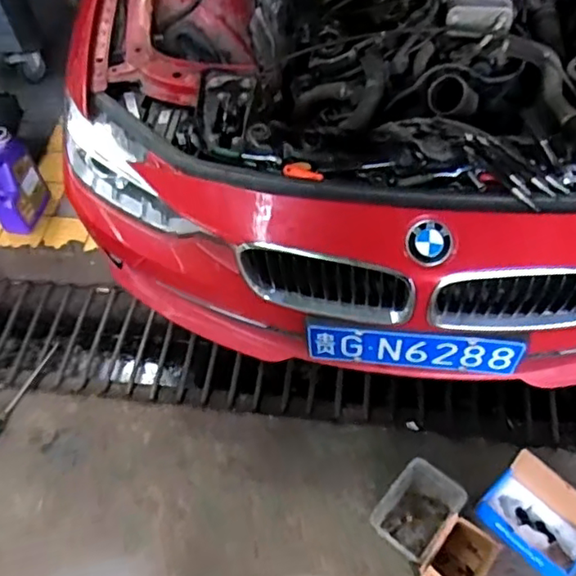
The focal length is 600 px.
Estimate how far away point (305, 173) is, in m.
1.134
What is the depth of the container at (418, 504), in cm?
148.0
